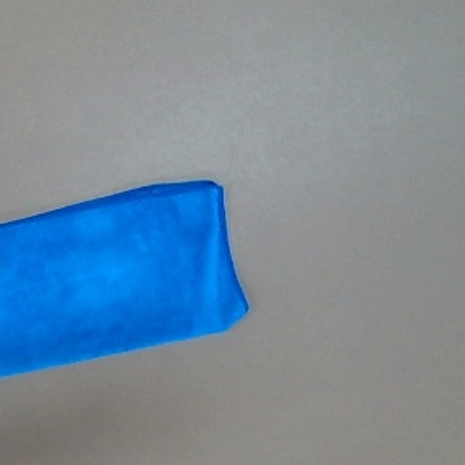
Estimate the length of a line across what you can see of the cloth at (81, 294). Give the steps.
Real size ≈ 14.9 cm
Edge pixels: (64, 208), (94, 357)
Apparent size = √((94 - 64)² + (357 - 208)²) = 152 px
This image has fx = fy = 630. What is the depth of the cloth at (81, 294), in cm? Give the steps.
Distance = focal length · real size / apparent size = 630 · 14.9 / 152 = 61.8 cm
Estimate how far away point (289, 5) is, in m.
0.581
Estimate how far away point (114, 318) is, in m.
0.619
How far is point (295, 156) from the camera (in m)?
0.599
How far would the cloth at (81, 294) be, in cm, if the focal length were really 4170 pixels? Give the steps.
Distance = focal length · real size / apparent size = 4170 · 14.9 / 152 = 408.8 cm
